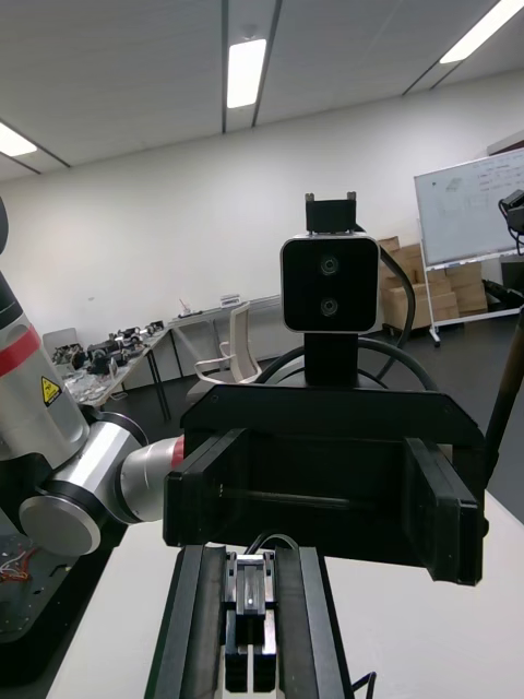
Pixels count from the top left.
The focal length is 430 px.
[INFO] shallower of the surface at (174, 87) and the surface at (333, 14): The surface at (333, 14).
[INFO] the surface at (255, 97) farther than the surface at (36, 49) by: 1.29 m.
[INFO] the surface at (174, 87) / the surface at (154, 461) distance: 3.91 m.
